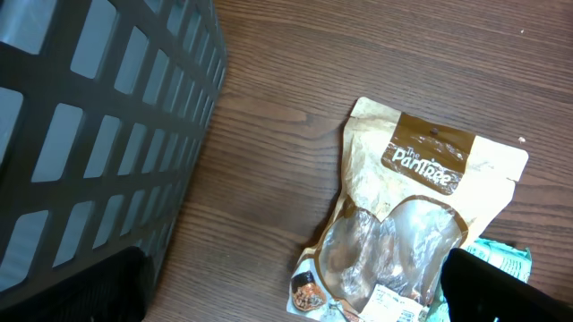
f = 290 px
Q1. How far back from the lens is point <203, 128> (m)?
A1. 0.289 meters.

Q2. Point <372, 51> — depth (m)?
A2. 0.305 meters.

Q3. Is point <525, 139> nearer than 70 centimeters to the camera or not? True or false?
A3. True.

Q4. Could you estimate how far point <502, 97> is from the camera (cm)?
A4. 29.8 centimeters.

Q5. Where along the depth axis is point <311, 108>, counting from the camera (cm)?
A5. 30.6 centimeters.

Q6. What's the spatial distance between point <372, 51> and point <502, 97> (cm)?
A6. 14.3 centimeters.

